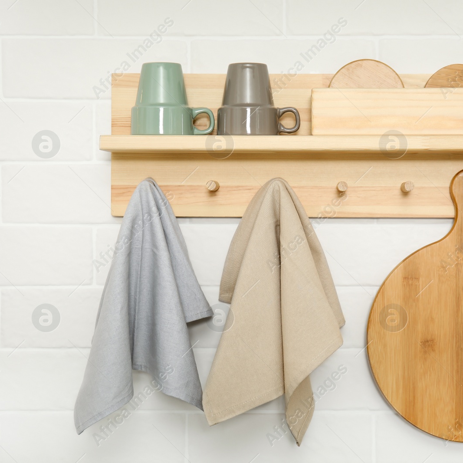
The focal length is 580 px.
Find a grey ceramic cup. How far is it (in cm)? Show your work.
Position in the image: (251, 103)
Edge pixels: (230, 64), (268, 135)
Apparent size = √((268 - 230)² + (135 - 64)²) = 81 px
Real size ≈ 10.5 cm
Depth = focal length × real size / apparent size = 580 × 10.5 / 81 = 75.2 cm
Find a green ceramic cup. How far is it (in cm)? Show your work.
Position in the image: (165, 103)
Edge pixels: (142, 66), (184, 135)
Apparent size = √((184 - 142)² + (135 - 66)²) = 81 px
Real size ≈ 10.5 cm
Depth = focal length × real size / apparent size = 580 × 10.5 / 81 = 75.2 cm
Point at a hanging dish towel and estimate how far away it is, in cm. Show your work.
Position in the image: (274, 312)
Edge pixels: (287, 182), (297, 443)
Apparent size = √((297 - 287)² + (443 - 182)²) = 261 px
Real size ≈ 33.4 cm
Depth = focal length × real size / apparent size = 580 × 33.4 / 261 = 74.2 cm
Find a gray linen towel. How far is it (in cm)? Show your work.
Position in the image: (144, 313)
Edge pixels: (119, 407), (157, 185)
Apparent size = √((157 - 119)² + (407 - 185)²) = 225 px
Real size ≈ 29.8 cm
Depth = focal length × real size / apparent size = 580 × 29.8 / 225 = 76.8 cm
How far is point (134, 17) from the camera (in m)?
0.817
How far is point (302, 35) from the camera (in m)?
0.817
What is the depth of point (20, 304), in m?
0.827
